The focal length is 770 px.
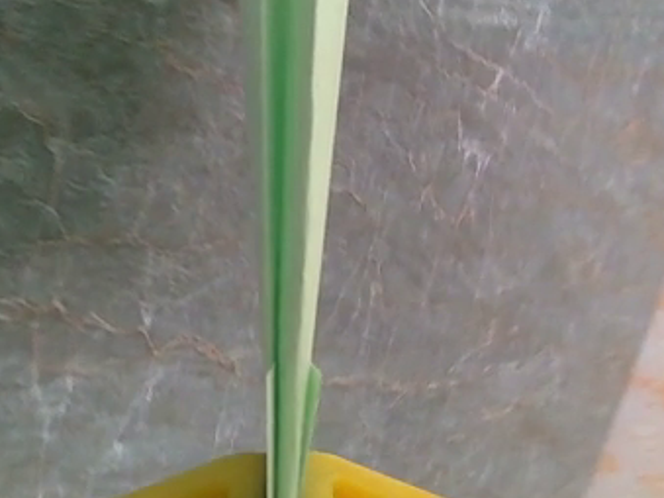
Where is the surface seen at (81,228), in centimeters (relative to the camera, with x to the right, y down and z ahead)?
(-5.1, -0.4, 15.4)

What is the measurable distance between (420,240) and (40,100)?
0.158 meters

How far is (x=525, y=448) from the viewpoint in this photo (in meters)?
0.422

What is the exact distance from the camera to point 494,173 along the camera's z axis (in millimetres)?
304

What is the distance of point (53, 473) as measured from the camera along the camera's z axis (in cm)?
16.6

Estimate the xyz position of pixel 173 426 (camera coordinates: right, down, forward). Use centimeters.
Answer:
(-4.0, 4.4, 19.3)

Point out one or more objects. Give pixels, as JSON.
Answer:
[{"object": "folded paper sheet", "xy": [294, 126]}]

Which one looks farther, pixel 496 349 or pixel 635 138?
pixel 635 138

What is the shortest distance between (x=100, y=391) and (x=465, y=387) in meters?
0.198

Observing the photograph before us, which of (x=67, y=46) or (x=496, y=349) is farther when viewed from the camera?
(x=496, y=349)

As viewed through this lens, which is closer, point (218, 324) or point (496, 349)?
point (218, 324)

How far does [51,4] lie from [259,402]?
0.126 meters

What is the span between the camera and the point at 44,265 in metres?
0.149

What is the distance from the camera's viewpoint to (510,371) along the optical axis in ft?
1.221

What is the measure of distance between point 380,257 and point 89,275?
115 millimetres

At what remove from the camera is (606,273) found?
46.2cm

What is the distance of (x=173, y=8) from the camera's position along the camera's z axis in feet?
0.517

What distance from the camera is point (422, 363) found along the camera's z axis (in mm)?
296
